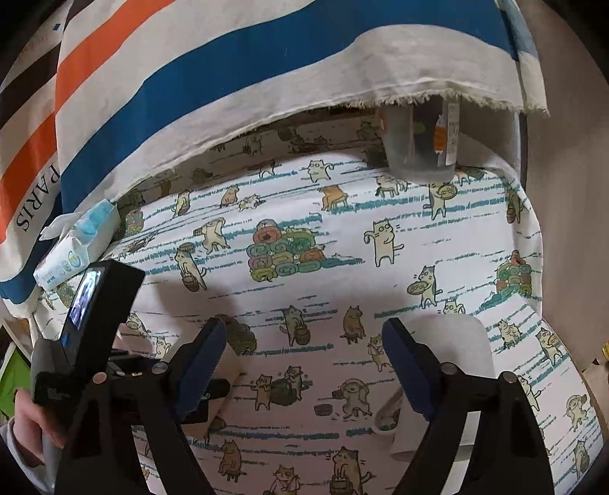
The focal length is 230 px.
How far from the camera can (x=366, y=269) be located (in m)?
0.233

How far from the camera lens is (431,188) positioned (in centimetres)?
19.5

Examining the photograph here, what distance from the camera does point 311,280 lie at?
9.30 inches

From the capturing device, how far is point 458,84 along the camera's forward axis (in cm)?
9.2

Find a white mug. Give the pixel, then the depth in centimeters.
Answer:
[458, 337], 13.7 centimeters

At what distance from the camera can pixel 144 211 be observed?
290 millimetres

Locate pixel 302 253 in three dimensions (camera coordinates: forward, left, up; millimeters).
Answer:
(221, 1, 3)

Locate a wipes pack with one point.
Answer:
[79, 239]

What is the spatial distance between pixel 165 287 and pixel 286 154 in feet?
0.781

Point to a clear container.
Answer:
(418,140)

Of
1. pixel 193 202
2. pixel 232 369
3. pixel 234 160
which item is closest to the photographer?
pixel 232 369

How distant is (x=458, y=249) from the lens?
0.733 feet

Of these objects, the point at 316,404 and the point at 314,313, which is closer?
the point at 316,404

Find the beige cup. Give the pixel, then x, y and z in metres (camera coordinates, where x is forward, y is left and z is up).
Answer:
(230,360), at (0.213, 0.075, -0.105)

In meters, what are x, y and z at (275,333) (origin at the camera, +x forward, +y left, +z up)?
(0.265, 0.035, -0.091)

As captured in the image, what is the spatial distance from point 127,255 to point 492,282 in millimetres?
453

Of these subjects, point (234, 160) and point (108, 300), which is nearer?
point (108, 300)

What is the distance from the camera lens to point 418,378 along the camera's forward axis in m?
0.070

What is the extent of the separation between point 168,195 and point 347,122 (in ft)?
0.979

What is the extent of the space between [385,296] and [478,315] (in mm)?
127

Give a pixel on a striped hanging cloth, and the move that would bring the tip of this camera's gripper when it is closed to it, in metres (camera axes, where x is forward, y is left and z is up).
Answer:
(228,76), offset (0.034, 0.073, 0.206)

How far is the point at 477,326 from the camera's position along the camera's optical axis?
14.2 cm
